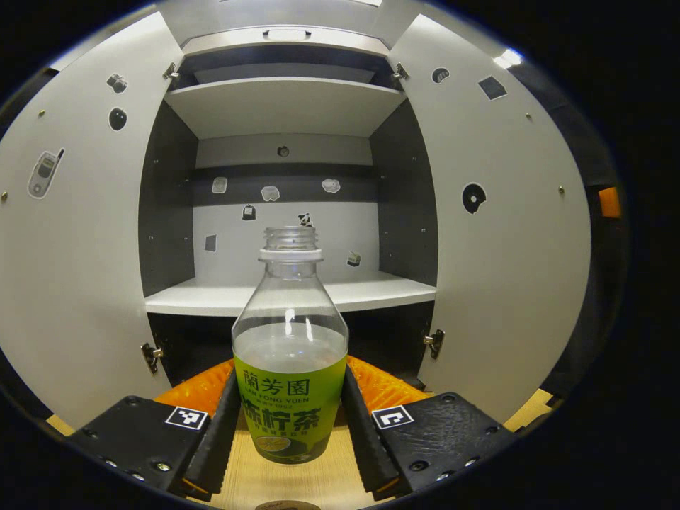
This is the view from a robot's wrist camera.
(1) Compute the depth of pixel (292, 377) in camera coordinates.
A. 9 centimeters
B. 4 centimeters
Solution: A
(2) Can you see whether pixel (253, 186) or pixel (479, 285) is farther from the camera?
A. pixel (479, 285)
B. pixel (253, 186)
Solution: B
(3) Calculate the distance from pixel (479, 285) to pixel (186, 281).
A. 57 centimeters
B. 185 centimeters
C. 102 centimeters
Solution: A
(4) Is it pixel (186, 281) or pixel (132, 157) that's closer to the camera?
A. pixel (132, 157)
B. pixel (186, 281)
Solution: A
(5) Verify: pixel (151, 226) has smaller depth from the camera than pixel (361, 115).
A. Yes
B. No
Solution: A
